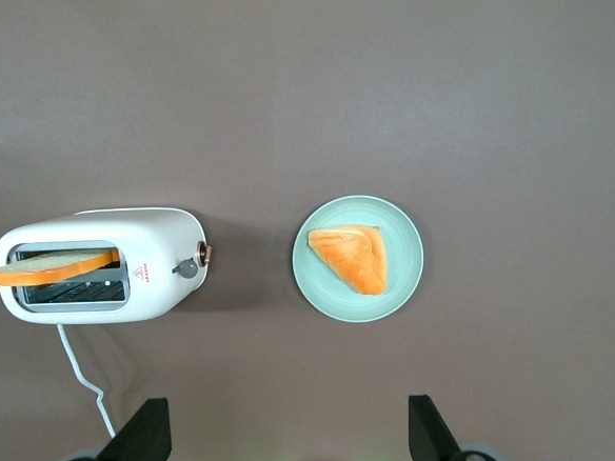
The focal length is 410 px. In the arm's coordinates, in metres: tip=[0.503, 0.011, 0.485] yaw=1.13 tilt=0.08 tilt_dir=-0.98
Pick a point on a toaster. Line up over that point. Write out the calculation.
Toaster: pixel (158, 267)
Where the gripper would land: (326, 227)
Error right in the image ~ -0.199 m
Error up in the image ~ -0.028 m
Image right, in the arm's axes = (cos(yaw), sin(yaw)) = (cos(1.13), sin(1.13)) = (0.427, 0.904)
Image up, in the arm's axes = (-sin(yaw), cos(yaw)) = (-0.904, 0.427)
Move = error right * image right + error up * image up = -0.199 * (0.427, 0.904) + (-0.028) * (-0.904, 0.427) = (-0.060, -0.192) m
New position = tip + move = (0.503, 0.011) + (-0.060, -0.192) = (0.443, -0.181) m
Distance to move = sqrt((-0.060)**2 + (-0.192)**2) = 0.201 m
Lined up to begin with (within 0.02 m)? 0.201 >= 0.02, so no
